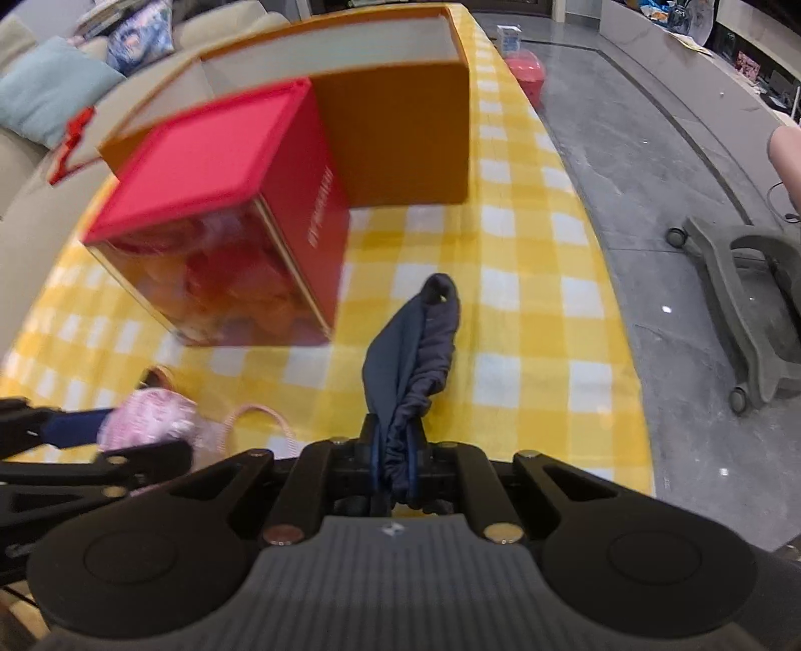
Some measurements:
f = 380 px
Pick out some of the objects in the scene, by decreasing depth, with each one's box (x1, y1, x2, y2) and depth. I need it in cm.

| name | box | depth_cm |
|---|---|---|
| pink plastic container | [505, 50, 546, 108] | 88.6 |
| pink hair tie | [220, 404, 299, 457] | 20.6 |
| orange open box | [100, 4, 470, 207] | 18.4 |
| red gift box | [83, 79, 349, 346] | 13.9 |

